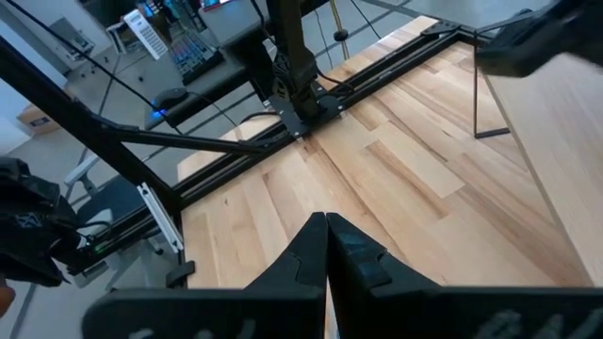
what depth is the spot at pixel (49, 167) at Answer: About 359.2 cm.
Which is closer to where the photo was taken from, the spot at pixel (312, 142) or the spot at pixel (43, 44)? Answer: The spot at pixel (312, 142).
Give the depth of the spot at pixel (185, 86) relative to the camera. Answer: About 97.4 cm.
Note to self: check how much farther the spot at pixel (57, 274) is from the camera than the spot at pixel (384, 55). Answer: About 69.1 cm.
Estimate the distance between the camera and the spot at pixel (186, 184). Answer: About 70.1 cm.
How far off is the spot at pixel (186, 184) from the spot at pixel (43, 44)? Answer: About 545.3 cm.
